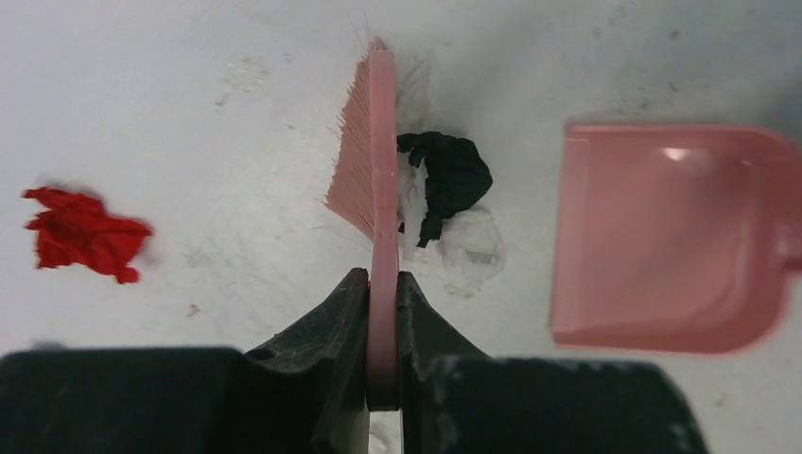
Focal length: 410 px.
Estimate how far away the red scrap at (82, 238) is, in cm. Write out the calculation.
Real size ≈ 4.1 cm
Edge pixels: (78, 263), (91, 196)
Size in pixels = √((91 − 78)² + (263 − 196)²) = 68 px
Distance = focal length × real size / size in pixels = 410 × 4.1 / 68 = 24.7 cm
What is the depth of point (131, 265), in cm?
26.8
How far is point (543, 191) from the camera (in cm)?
25.7
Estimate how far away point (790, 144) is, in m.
0.23
